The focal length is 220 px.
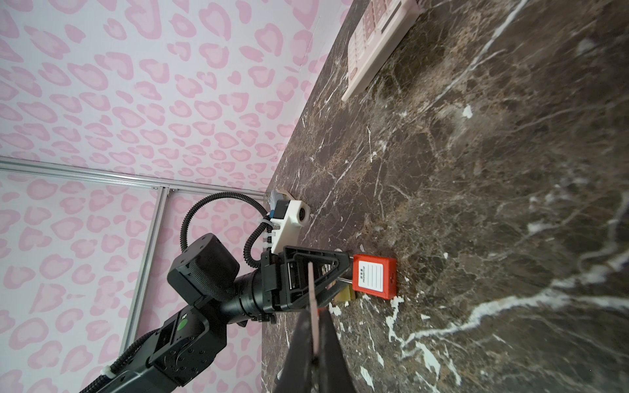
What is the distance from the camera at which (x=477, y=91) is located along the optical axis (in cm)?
18.7

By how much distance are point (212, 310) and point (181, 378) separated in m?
0.078

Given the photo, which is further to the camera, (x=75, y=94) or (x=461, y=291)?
(x=75, y=94)

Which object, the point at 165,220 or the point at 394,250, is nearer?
the point at 394,250

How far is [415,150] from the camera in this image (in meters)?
0.241

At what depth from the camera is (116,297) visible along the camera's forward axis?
0.704 m

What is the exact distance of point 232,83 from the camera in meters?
0.570

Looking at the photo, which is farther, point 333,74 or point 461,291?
point 333,74

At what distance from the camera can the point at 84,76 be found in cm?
52.9

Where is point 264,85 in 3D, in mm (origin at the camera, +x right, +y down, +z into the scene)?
(-129, -277, 583)

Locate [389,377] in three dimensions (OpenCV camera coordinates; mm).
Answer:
(83, 184, 241)

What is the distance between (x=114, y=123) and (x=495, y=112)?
0.879 meters

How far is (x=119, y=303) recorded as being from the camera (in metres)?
0.701

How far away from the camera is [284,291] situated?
24.5 centimetres

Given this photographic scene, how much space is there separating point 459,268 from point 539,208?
0.227 ft

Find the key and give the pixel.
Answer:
(310,282)

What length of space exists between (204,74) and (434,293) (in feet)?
2.074

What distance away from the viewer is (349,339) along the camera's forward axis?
12.29 inches
